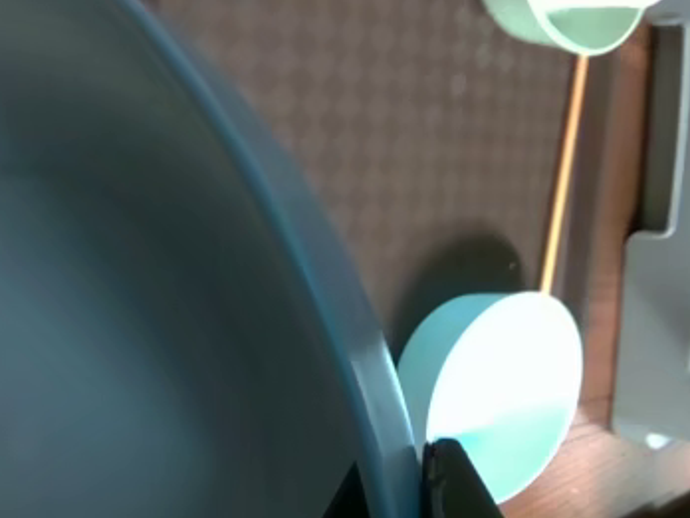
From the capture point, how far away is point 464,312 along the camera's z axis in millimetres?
336

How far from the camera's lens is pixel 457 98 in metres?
0.348

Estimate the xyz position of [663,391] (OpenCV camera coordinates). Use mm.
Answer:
(236, 98, 458)

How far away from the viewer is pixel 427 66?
33.3cm

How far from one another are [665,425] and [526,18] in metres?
0.319

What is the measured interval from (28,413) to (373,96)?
0.737ft

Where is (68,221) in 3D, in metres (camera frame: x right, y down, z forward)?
(-0.053, -0.007, 0.130)

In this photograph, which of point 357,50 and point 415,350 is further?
point 415,350

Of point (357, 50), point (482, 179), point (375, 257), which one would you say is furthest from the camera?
point (482, 179)

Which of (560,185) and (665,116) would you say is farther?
(665,116)

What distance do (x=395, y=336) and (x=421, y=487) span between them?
27.8 centimetres

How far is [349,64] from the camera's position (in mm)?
308

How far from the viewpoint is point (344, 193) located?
1.047 feet

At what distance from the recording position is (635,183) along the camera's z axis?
45.9 cm

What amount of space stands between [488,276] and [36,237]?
0.292m

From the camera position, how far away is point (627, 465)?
1.719ft

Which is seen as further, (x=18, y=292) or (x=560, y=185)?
(x=560, y=185)

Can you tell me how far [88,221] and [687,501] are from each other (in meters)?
0.651

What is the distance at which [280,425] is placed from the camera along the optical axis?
11.2 centimetres

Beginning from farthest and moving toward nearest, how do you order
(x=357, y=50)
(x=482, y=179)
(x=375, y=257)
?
(x=482, y=179) > (x=375, y=257) > (x=357, y=50)

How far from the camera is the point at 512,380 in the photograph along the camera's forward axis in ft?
1.286

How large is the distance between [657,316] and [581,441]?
11.2 cm

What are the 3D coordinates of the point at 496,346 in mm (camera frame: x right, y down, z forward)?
(91, 52, 379)
